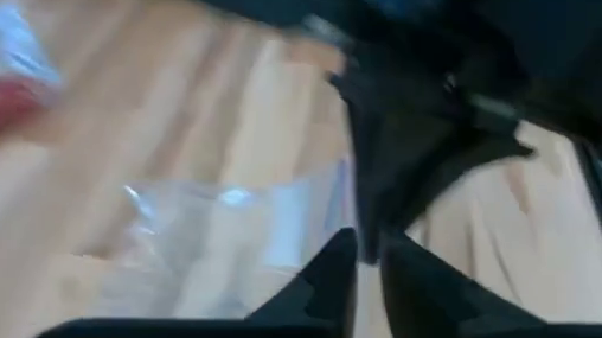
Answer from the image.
Need depth of the point at 412,221 from the camera. In centimeters, please. Number only.
=> 15.3
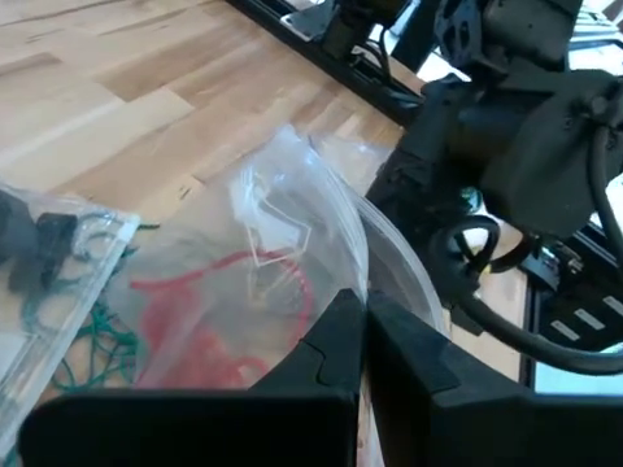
Need depth of the point at 545,132 from the camera. In centimeters, please. Number only.
=> 19.2
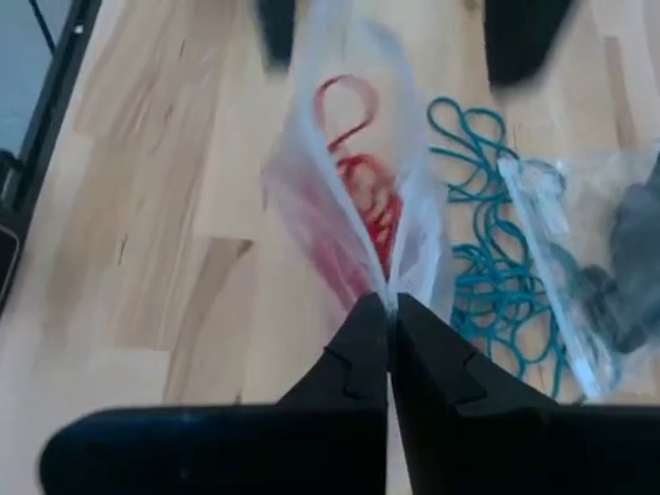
Need depth of the point at 418,387 from the camera. In centimeters, please. Number only.
=> 7.6
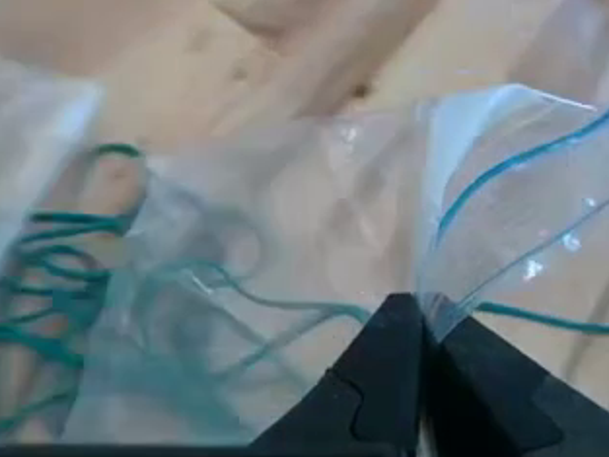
Need depth of the point at 195,238 from the camera. In centimeters, please. Number only.
=> 24.3
